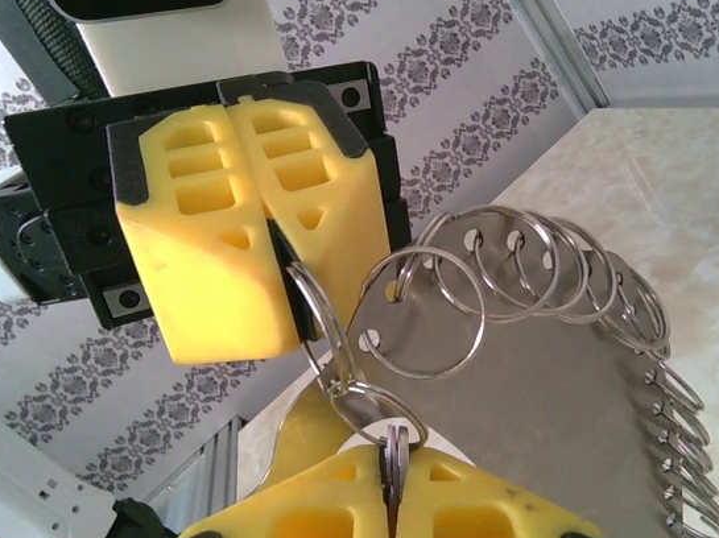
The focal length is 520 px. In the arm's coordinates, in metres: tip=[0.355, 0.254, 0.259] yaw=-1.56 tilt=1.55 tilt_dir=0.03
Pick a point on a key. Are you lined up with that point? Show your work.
Key: pixel (392, 456)
Spot straight below the gripper: below the picture
Error right in the picture ≈ 0.006 m
Error up in the picture ≈ -0.005 m (measured parallel to the ground, though from here the point appears above the landing spot)
Picture right, in the arm's axes = (cos(yaw), sin(yaw)) = (cos(-1.56), sin(-1.56)) = (0.011, -1.000)
Picture up, in the arm's axes = (-sin(yaw), cos(yaw)) = (1.000, 0.011)
Move = error right × picture right + error up × picture up = 0.006 × (0.011, -1.000) + (-0.005) × (1.000, 0.011) = (-0.005, -0.006) m
New position = tip + move = (0.355, 0.254) + (-0.005, -0.006) = (0.350, 0.248) m
Length of the move = √((-0.005)² + (-0.006)²) = 0.008 m
Lined up (within 0.02 m)? 0.008 < 0.02, so yes
